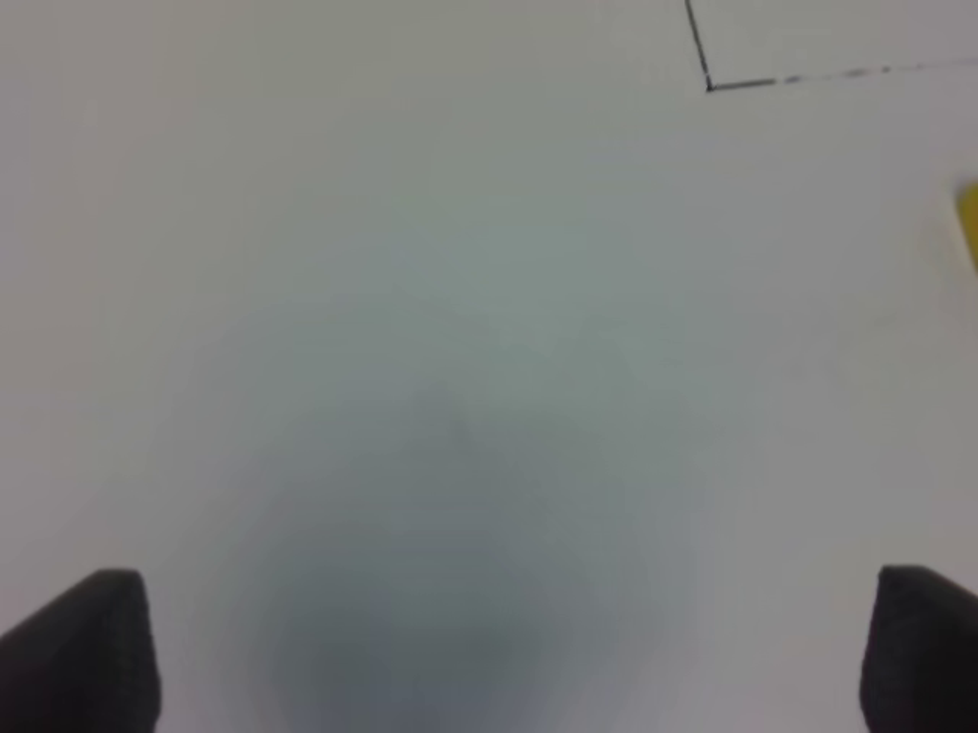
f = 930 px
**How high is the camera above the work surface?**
15.6 in

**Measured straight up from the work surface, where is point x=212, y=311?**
0.0 in

